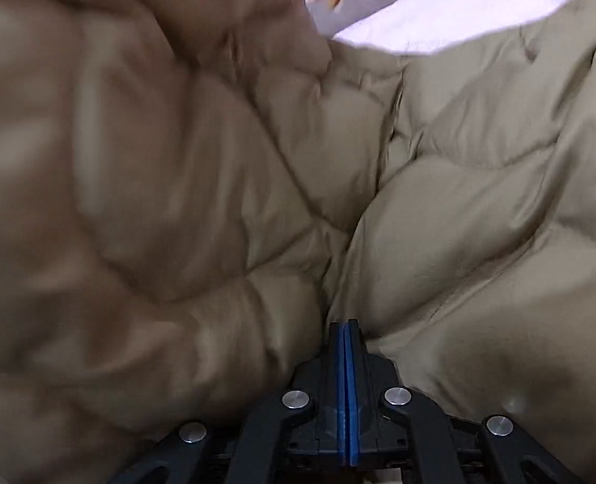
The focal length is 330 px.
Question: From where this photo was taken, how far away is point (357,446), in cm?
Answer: 6.1 cm.

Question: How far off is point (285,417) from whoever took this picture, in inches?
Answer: About 2.7 in from the camera.

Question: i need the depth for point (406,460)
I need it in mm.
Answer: Around 60 mm.

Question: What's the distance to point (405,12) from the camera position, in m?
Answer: I'd estimate 0.431 m.

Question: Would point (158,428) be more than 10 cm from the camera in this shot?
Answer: no

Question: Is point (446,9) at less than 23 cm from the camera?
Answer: no

